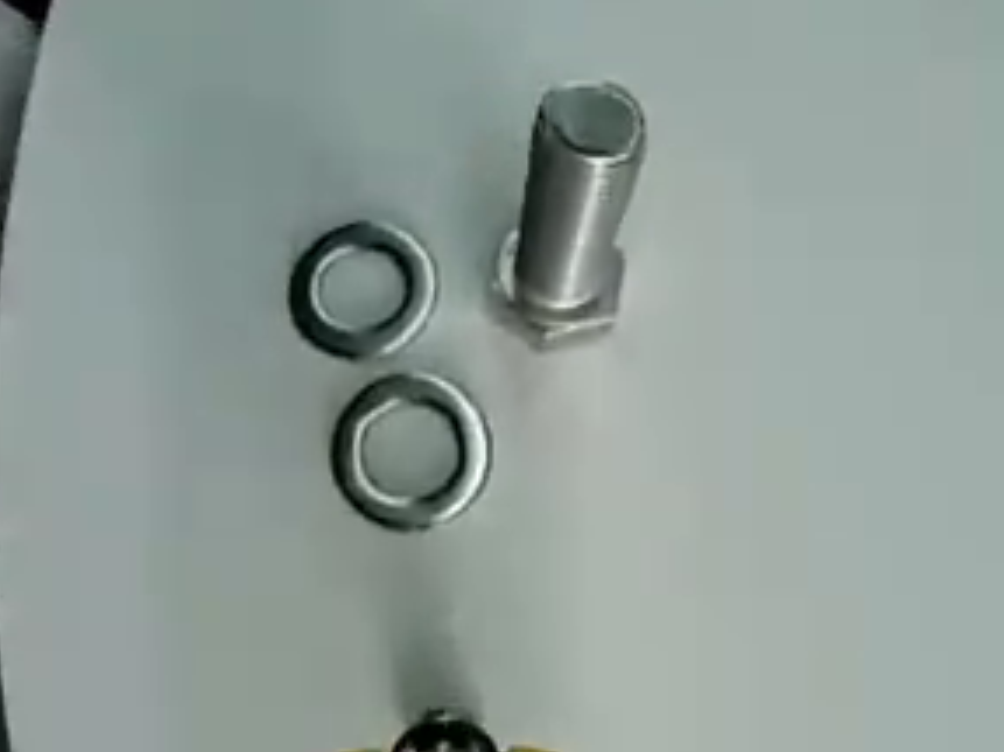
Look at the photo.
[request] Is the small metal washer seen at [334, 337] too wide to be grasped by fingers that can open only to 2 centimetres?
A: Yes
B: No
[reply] A
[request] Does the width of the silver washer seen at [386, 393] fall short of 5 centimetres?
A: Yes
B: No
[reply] A
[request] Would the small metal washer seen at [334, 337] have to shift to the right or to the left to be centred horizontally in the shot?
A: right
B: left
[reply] A
